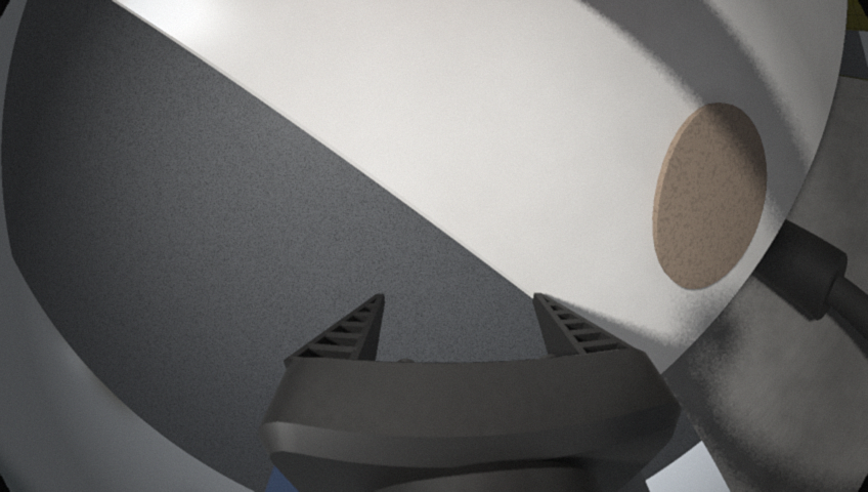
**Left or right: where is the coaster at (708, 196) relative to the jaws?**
Right

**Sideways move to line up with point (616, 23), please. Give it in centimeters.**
Right by 6.1 centimeters

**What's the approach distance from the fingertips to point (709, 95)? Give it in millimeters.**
About 5 millimeters

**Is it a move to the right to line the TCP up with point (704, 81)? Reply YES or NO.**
YES

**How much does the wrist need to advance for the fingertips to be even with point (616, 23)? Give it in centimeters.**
About 0.5 centimeters

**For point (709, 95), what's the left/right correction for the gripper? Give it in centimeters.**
Right by 11.9 centimeters

